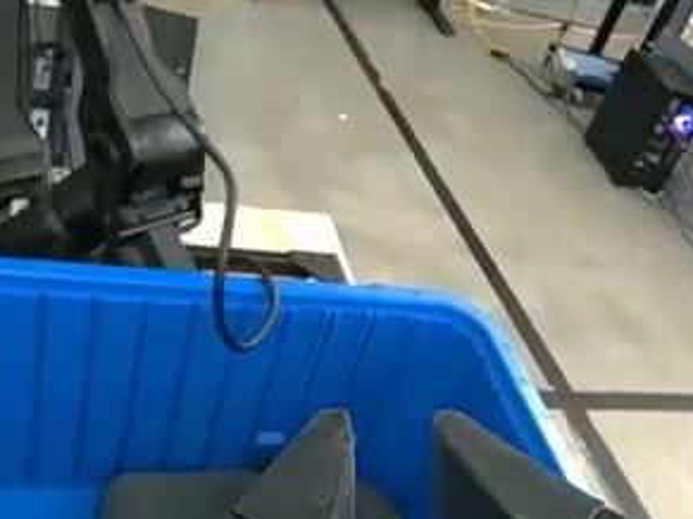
Query: In three-dimensional space, how far apart are point (222, 508) and point (363, 134) in centimeters?
Result: ~270.4 cm
Query: How far would I have to move to get from point (248, 377) to point (422, 324) in a straight line in centimeters?
Result: ~13.3 cm
Query: What is the distance between point (634, 198) and point (325, 505), measured point to point in centimeters?
Result: ~356.2 cm
Query: Can you tell how far point (248, 377) is from the camera in centimeters?
Result: ~55.9 cm
Query: Camera distance of point (363, 134) in centimeters?
Result: ~317.9 cm
